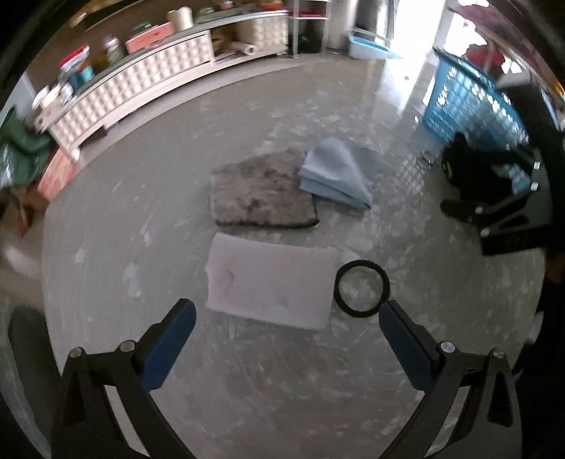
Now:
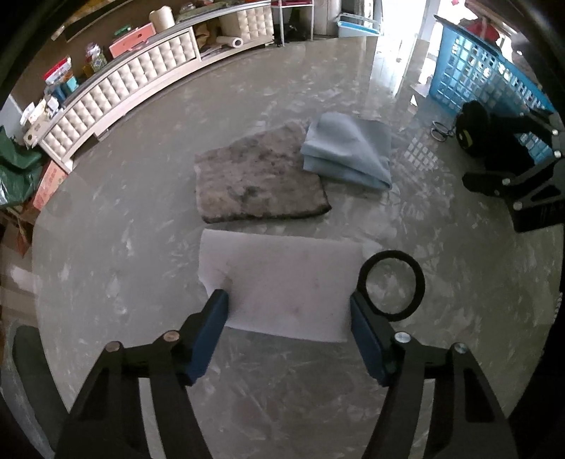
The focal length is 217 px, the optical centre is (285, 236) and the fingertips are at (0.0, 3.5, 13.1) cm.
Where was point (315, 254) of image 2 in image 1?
[302, 260]
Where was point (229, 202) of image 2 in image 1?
[237, 210]
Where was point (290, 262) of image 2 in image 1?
[281, 265]
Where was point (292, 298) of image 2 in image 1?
[281, 293]
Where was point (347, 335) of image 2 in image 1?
[324, 325]
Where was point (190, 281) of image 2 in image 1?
[200, 272]
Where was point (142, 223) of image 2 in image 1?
[160, 219]
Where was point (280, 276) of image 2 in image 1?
[274, 272]
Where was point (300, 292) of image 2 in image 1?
[288, 288]
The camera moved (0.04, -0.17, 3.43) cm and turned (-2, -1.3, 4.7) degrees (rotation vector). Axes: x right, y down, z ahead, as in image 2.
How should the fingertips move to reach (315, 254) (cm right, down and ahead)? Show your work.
In image 1: (302, 260)
Lens distortion: small
Without the rotation = (302, 260) rotated by (2, 1.3, -4.7) degrees = (308, 251)
Parallax in x = 308 - 315 = -7 px, too small to triangulate
Estimated depth ≈ 12.5 cm
Right of the camera = (x - centre x) * depth / focal length = (315 - 285) * 12.5 / 217 = 1.7 cm
Down from the camera = (y - centre y) * depth / focal length = (254 - 236) * 12.5 / 217 = 1.0 cm
From the fingertips = (right, down, depth) - fingertips = (1.7, 1.0, 12.5) - (0.0, 3.5, 13.1) = (1.7, -2.5, -0.6) cm
Between the fingers? no
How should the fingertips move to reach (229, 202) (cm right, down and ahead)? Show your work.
In image 1: (237, 210)
Lens distortion: small
Without the rotation = (237, 210) rotated by (2, 1.3, -4.7) degrees = (240, 206)
Parallax in x = 240 - 229 = 11 px
Pixels from centre = 240 - 285 = -45 px
Depth = (focal length * move right - pixels from centre * move ahead) / parallax = (217 * 0.04 - (-45) * 3.43) / 11 = (8.68 - (-154.35)) / 11 = 163.03 / 11 = 14.8 cm
Right of the camera ≈ -4.0 cm
Down from the camera ≈ -2.4 cm
From the fingertips = (right, down, depth) - fingertips = (-4.0, -2.4, 14.8) - (0.0, 3.5, 13.1) = (-4.0, -5.9, 1.7) cm
Between the fingers? no
